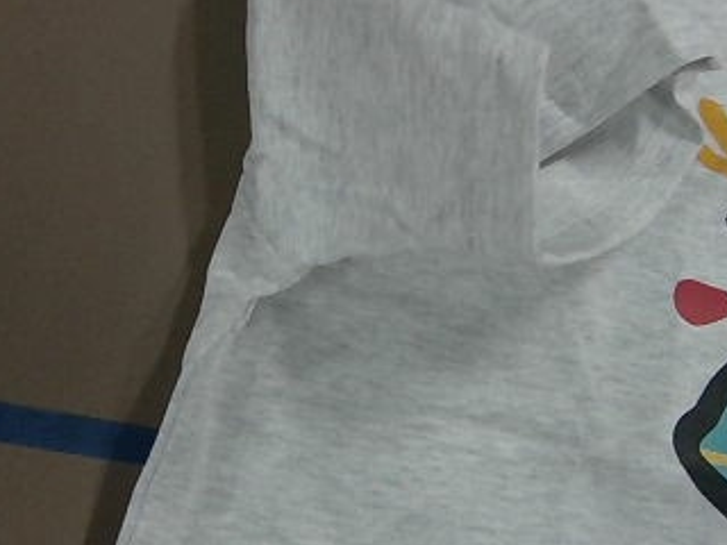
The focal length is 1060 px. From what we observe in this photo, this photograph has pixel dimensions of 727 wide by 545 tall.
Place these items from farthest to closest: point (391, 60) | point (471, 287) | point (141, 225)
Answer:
point (471, 287)
point (141, 225)
point (391, 60)

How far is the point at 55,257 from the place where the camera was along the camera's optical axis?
0.29 m

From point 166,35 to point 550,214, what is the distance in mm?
127

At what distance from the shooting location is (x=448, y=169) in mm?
268

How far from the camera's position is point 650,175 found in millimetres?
348

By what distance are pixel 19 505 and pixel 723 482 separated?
8.14 inches

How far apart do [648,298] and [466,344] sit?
0.07 metres

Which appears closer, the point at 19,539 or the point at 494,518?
the point at 19,539

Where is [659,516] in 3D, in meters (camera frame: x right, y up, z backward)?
(0.089, -0.074, -0.318)

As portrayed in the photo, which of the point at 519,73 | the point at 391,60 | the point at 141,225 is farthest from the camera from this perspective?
the point at 141,225

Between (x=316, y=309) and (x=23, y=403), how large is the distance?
0.08 metres

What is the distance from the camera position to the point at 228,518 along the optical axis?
0.916 feet

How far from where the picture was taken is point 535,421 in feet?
1.03

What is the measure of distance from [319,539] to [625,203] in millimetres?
139

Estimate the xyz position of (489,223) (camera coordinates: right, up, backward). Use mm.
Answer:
(31, 12, -261)

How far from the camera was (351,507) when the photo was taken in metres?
0.29

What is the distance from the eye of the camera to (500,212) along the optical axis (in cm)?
25.9

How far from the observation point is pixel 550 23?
0.33 meters

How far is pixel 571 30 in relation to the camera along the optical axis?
1.081ft

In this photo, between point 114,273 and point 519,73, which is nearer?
point 519,73

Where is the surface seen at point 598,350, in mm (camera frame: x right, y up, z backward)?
(74, -25, -329)

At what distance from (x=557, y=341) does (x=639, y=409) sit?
34 mm

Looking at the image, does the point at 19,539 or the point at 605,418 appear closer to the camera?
the point at 19,539
